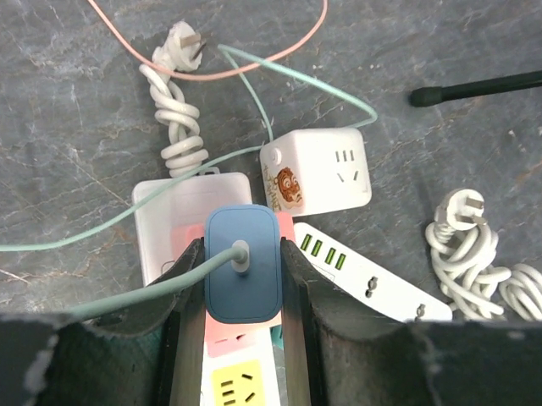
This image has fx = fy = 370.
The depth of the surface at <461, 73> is 15.3 in.
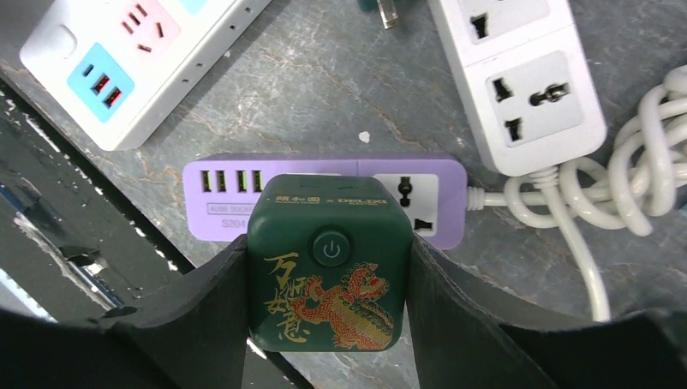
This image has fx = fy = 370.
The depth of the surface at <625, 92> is 7.8 in.
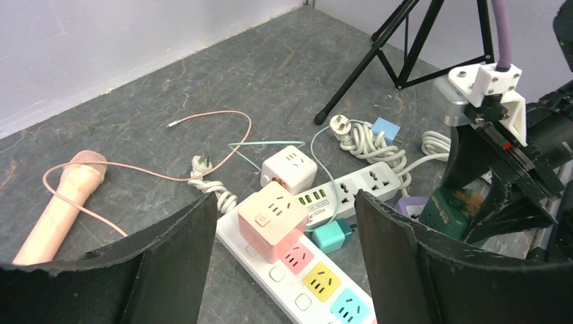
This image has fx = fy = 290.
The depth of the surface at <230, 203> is 15.5 in.
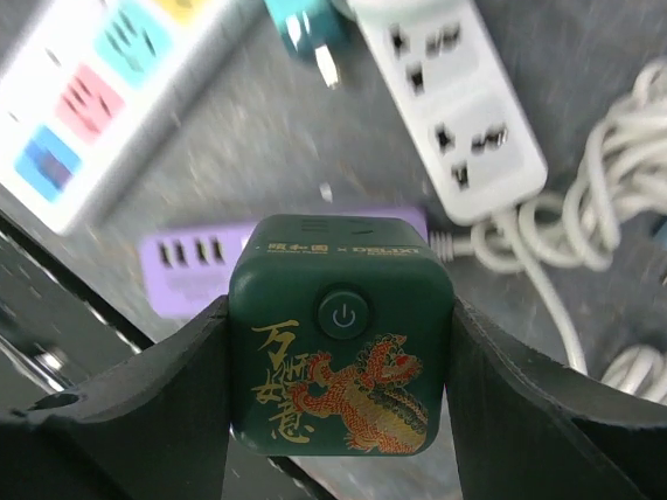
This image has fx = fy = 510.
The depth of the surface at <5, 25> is 11.9 in.
